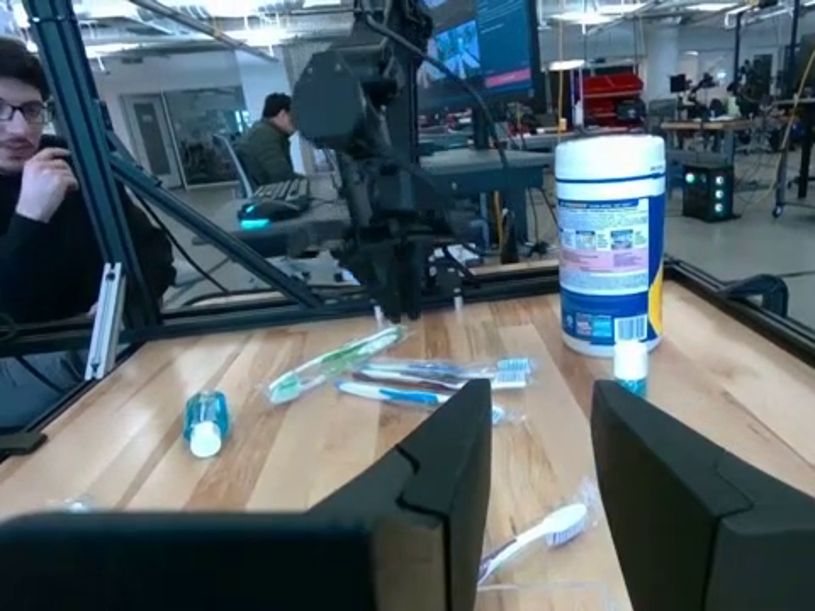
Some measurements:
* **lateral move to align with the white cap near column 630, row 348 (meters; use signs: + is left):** -0.084
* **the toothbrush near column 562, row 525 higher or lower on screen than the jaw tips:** lower
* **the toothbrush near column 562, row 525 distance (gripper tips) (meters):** 0.252
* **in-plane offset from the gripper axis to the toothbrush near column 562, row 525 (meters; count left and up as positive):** [-0.034, -0.184]
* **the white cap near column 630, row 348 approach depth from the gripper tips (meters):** 0.243
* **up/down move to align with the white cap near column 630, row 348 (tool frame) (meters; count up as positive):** -0.101
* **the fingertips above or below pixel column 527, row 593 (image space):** above
